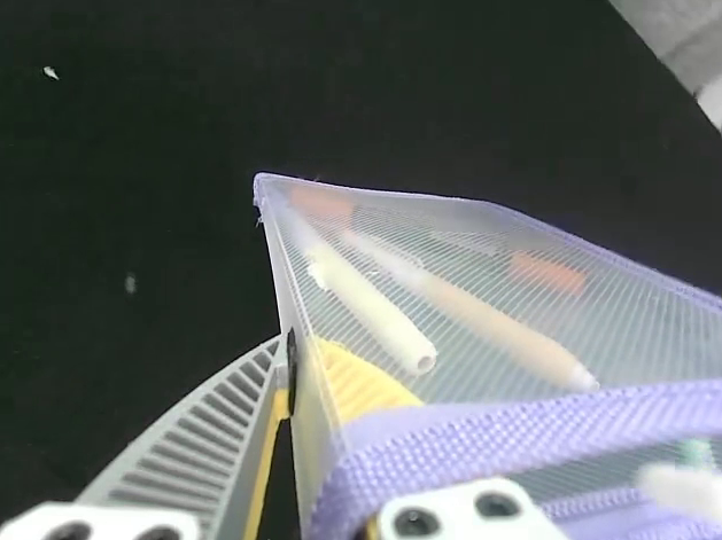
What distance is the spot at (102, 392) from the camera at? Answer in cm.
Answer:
29.6 cm
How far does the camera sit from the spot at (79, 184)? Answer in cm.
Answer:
30.9 cm
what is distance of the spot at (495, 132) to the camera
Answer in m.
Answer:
0.397 m
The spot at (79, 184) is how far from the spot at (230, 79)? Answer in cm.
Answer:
11.6 cm
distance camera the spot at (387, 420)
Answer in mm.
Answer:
95 mm
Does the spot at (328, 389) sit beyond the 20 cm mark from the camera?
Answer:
no
